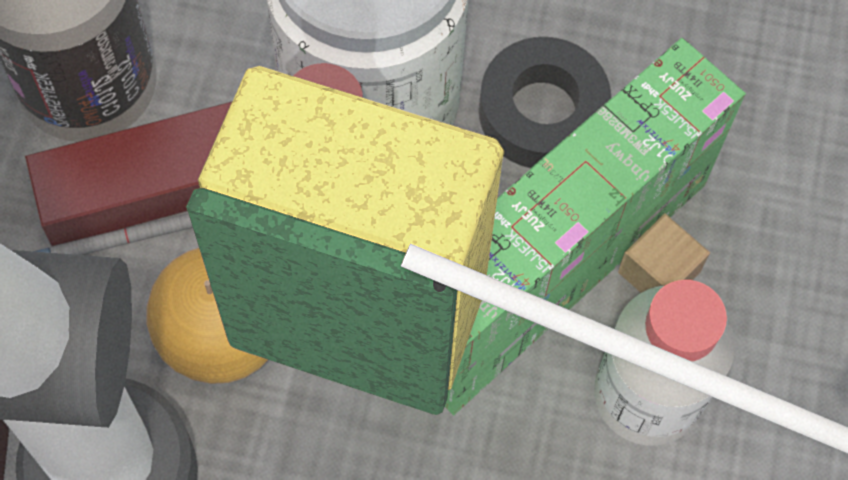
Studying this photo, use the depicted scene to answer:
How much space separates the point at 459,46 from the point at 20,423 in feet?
0.849

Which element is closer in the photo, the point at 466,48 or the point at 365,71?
the point at 365,71

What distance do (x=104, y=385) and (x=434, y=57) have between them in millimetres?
227

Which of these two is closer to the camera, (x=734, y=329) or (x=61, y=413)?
(x=61, y=413)

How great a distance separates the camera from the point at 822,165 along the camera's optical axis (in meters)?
0.760

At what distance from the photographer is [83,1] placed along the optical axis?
0.662 metres

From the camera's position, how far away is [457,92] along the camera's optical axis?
0.734 metres

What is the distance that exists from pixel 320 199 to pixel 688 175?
1.252 ft

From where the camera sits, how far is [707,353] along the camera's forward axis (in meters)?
0.625

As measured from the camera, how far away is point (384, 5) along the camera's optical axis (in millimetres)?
642

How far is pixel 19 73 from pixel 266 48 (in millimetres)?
129

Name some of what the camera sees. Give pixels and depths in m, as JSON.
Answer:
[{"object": "sponge", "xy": [343, 234], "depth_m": 0.348}]

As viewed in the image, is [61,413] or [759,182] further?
[759,182]

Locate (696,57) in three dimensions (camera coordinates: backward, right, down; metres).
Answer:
(-0.672, 0.116, -0.078)

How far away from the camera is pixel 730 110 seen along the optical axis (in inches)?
26.36

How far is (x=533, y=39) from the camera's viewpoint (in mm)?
762

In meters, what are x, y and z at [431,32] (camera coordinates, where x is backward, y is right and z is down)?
(-0.655, 0.003, -0.086)

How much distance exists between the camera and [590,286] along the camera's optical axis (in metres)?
0.725
